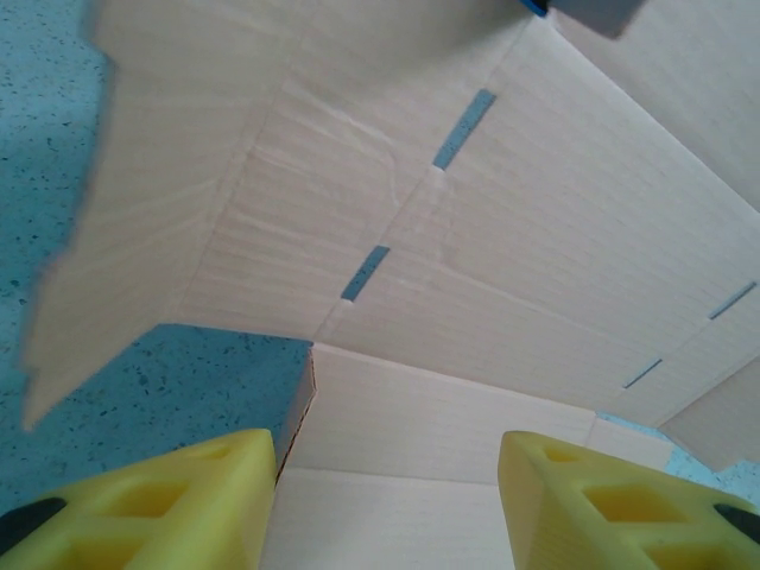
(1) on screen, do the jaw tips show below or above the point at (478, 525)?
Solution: above
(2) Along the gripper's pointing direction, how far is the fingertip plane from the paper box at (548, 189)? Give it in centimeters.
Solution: 5.2
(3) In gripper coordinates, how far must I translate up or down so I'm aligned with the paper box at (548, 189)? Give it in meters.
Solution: up 0.040
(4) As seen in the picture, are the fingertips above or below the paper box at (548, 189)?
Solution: below
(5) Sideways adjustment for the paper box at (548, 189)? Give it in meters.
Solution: right 0.042
